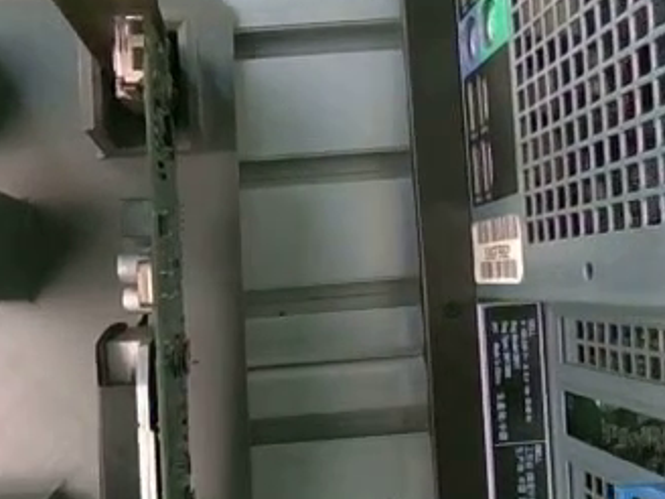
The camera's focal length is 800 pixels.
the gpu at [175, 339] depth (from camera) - 181 mm
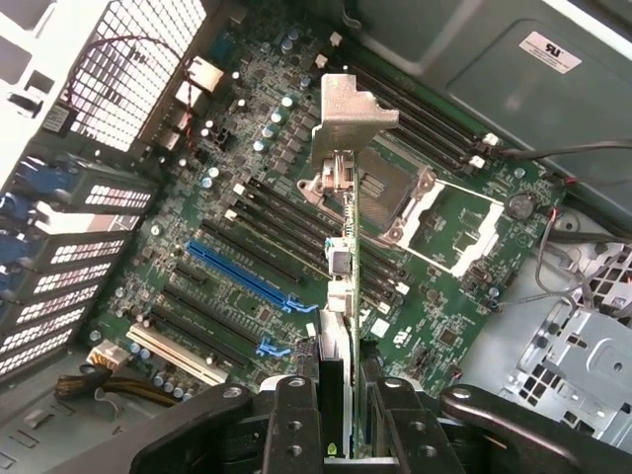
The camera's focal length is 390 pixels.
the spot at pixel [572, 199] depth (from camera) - 335 mm
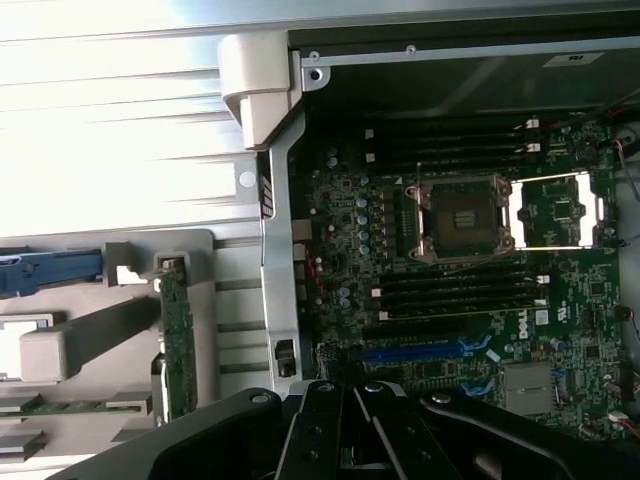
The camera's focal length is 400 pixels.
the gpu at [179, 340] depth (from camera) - 316 mm
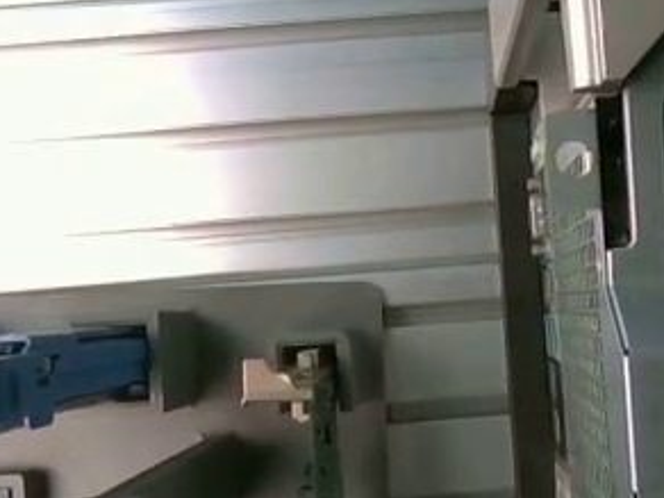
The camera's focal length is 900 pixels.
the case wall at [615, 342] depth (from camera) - 202 mm
